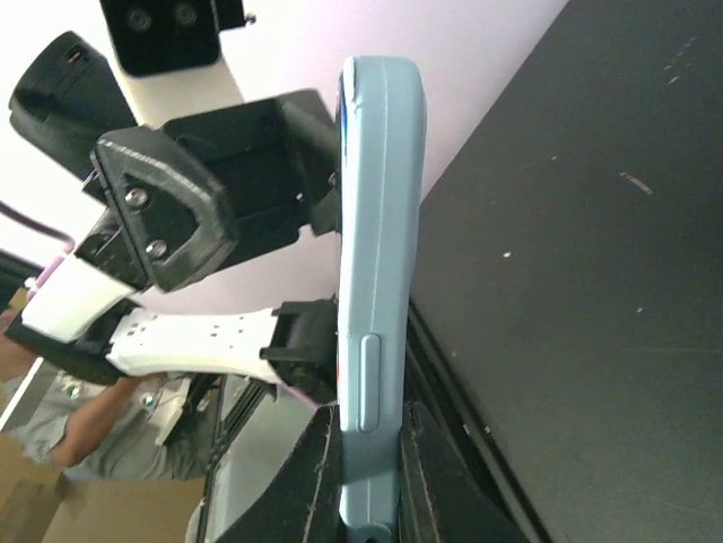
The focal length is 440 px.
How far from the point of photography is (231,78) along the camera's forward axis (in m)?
0.207

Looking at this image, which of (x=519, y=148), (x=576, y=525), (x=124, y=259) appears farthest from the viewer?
(x=519, y=148)

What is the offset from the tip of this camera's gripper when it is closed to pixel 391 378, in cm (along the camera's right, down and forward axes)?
(0.3, -1.5, -1.8)

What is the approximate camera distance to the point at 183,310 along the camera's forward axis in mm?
754

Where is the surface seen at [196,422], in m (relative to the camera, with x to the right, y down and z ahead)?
(-0.488, 0.453, 1.334)

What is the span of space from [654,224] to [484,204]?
8.72 inches

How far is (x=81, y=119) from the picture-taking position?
0.232m

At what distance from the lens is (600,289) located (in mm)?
336

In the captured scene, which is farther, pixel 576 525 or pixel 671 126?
pixel 671 126

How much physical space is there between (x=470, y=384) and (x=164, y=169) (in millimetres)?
339

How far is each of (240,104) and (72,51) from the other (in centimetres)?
10.7

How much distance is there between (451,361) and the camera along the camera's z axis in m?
0.446

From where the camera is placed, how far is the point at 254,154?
20.5 cm

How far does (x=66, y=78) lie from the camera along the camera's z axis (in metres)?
0.224

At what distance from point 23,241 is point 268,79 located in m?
0.440

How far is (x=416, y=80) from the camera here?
70 millimetres

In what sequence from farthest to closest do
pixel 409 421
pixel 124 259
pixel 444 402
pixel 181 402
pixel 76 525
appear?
pixel 76 525
pixel 181 402
pixel 444 402
pixel 124 259
pixel 409 421

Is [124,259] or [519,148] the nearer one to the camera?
[124,259]

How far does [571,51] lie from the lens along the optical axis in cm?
52.5

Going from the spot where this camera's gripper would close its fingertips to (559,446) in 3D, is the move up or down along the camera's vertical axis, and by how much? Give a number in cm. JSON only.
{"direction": "down", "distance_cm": 8.7}

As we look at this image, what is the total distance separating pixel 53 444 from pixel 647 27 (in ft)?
4.926

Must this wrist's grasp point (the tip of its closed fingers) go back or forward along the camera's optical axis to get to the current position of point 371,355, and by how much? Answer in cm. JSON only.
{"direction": "back", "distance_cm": 1.9}

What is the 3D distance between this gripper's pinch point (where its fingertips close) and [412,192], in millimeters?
52

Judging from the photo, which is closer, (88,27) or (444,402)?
(444,402)

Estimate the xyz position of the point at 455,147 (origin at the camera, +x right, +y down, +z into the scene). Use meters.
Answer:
(0.158, -0.200, 0.705)

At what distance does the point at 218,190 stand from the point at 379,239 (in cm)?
7.8

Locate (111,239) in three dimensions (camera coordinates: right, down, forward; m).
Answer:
(-0.169, -0.023, 0.302)
